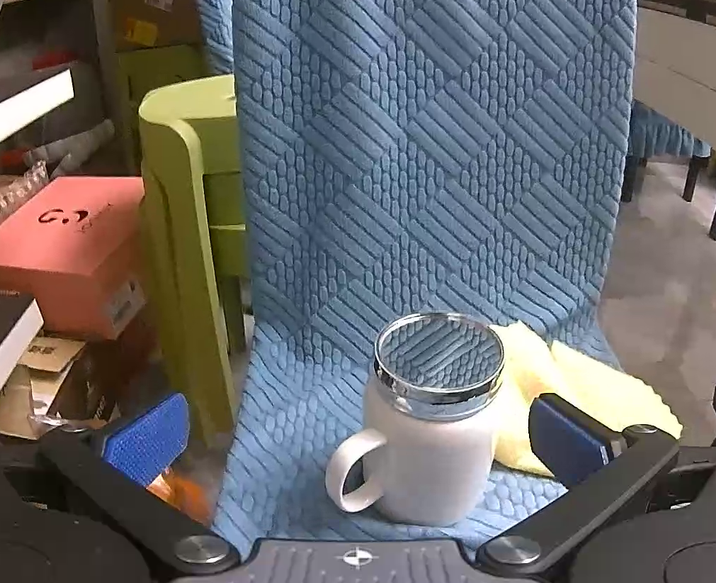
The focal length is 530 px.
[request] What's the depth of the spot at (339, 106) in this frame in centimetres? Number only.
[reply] 38.9
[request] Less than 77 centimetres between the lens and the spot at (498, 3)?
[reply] yes
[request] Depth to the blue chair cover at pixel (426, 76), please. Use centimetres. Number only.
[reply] 39.0
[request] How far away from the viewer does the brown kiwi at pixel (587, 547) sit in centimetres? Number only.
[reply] not in this picture
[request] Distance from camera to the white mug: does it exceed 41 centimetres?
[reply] no
